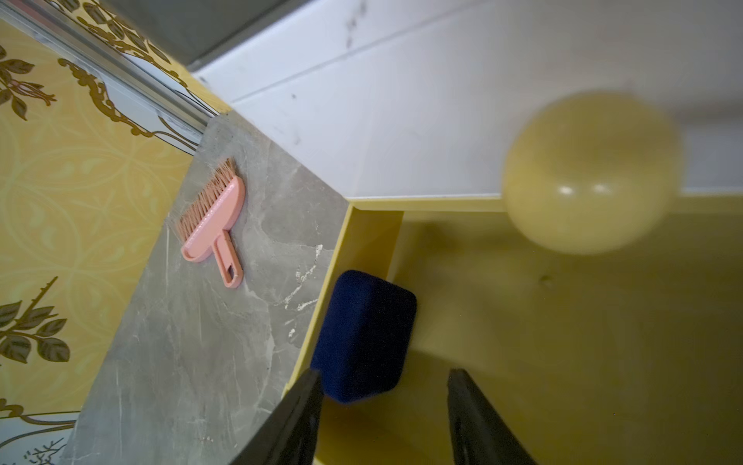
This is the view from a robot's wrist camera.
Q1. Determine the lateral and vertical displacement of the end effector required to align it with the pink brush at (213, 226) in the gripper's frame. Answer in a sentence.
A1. You'd move 22.0 cm left and 5.7 cm down.

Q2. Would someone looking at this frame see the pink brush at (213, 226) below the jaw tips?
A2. No.

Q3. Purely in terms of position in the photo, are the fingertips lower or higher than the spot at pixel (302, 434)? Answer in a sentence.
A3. The fingertips are higher in the photo.

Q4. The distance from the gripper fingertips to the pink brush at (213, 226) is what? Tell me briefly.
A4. approx 33.5 cm

